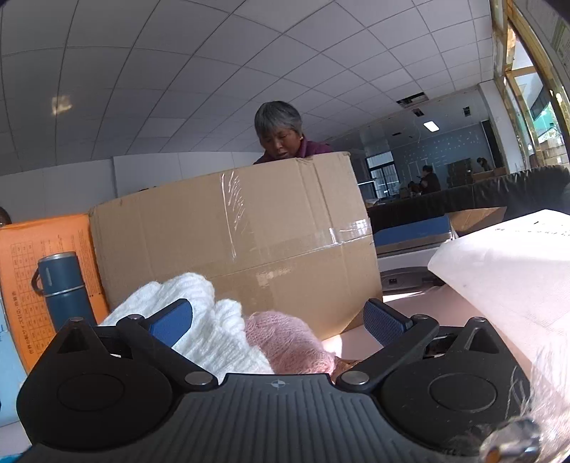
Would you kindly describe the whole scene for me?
This is an indoor space with a tiled ceiling, seen from behind a black gripper with two rounded pads. Beyond the gripper are crumpled fluffy cloths, a mug and a large box, with a person looking down behind the box. Further back on the right, another person can be seen in the room.
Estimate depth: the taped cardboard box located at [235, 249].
It's 1.2 ft away.
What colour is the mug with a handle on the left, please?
Dark blue
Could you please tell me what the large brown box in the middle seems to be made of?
It seems to be made of cardboard.
